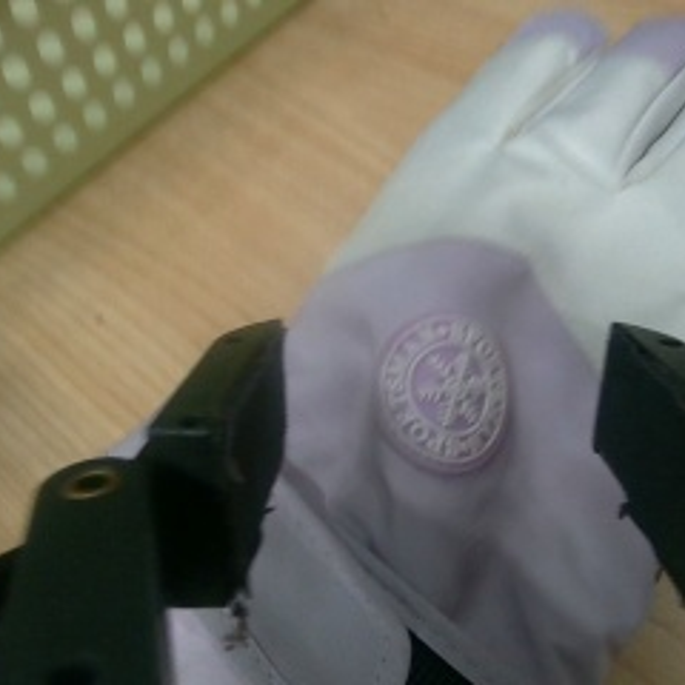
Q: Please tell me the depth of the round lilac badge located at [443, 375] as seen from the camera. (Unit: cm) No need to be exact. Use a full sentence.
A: The estimated depth of the round lilac badge located at [443, 375] from the camera is 12 cm.
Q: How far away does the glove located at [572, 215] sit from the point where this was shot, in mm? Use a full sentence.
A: The range from the camera to the glove located at [572, 215] is 138 mm.
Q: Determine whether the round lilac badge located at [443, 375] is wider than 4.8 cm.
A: no
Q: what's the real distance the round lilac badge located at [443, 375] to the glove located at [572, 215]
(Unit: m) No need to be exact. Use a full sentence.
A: The round lilac badge located at [443, 375] and the glove located at [572, 215] are 0.05 m apart.
